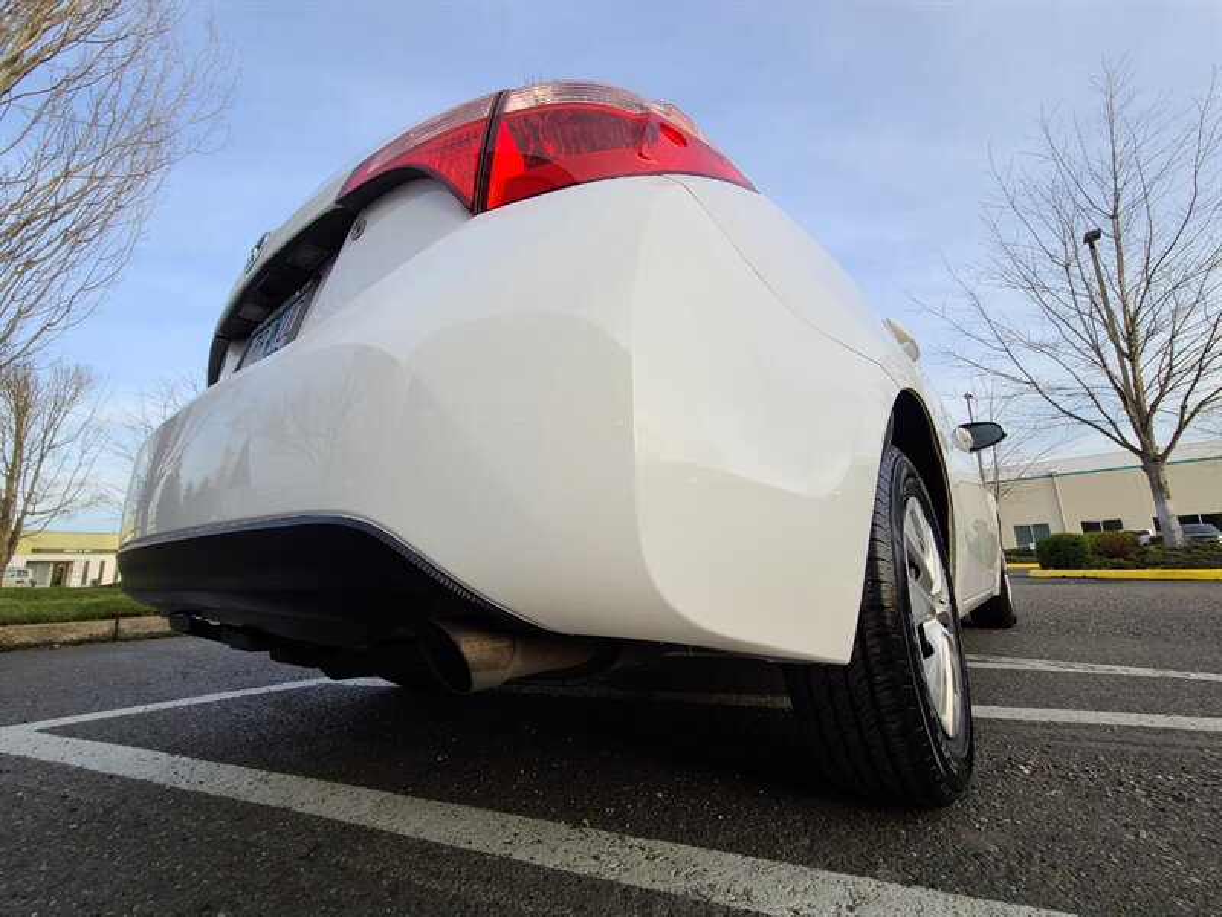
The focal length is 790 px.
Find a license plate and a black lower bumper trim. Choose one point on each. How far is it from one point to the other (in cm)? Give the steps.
License plate: pixel (277, 327), depth ≈ 135.1 cm
Black lower bumper trim: pixel (300, 581), depth ≈ 96.1 cm
Difference in the image plane ≈ 41.8 cm
Depth difference = 135.1 - 96.1 = 39.0 cm
Total distance = √(difference in the image plane² + depth difference²) = √(41.8² + 39.0²) = 57.2 cm
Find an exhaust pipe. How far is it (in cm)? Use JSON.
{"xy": [497, 654], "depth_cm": 91.5}
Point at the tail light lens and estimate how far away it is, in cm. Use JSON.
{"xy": [544, 145], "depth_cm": 98.3}
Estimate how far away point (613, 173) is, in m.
0.945
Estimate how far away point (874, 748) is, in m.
1.041
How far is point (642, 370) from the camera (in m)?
0.791
